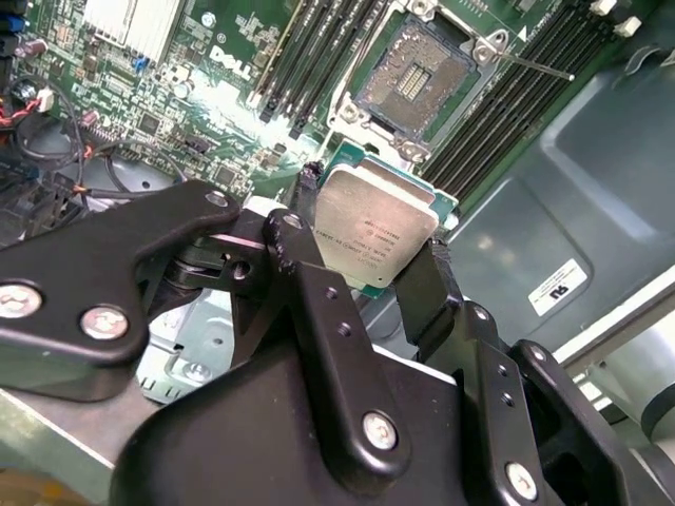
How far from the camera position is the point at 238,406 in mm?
63

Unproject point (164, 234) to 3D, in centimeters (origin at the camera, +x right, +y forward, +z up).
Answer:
(-3.5, 8.5, 0.3)

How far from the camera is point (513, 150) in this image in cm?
28.0

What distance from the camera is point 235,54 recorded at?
0.249 m

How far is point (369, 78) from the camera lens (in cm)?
25.4

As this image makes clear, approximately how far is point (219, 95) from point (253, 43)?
39mm

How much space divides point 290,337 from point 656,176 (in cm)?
19.6

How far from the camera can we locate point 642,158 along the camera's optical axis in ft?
0.661

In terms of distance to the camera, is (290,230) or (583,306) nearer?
(290,230)

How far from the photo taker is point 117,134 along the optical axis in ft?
0.913

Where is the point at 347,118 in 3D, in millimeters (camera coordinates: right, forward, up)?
(7, 264, 84)

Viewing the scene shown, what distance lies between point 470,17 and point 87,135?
0.252 m

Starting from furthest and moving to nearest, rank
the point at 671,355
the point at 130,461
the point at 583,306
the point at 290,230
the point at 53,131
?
the point at 671,355, the point at 53,131, the point at 583,306, the point at 290,230, the point at 130,461

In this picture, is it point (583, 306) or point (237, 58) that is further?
point (237, 58)

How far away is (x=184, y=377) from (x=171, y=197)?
234mm

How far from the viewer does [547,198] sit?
242 mm

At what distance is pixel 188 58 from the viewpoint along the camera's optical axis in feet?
0.824

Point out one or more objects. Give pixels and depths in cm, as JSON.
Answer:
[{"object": "green circuit board", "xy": [212, 117], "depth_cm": 27.2}, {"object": "small square silver-topped cpu", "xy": [379, 221], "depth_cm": 14.4}]
